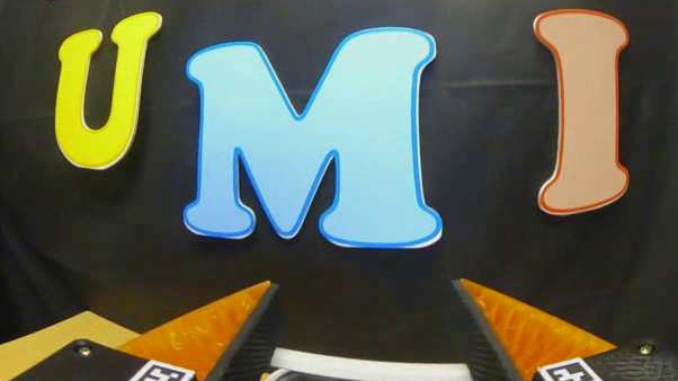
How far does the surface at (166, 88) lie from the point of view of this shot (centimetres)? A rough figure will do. 48 cm.
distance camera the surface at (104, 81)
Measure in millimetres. 507 mm.
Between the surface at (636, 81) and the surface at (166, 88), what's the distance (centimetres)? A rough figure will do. 67 cm.
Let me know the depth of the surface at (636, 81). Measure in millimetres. 325 mm.
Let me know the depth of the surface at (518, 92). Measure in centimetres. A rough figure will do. 36 cm.
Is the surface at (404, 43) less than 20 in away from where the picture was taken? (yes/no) Yes.
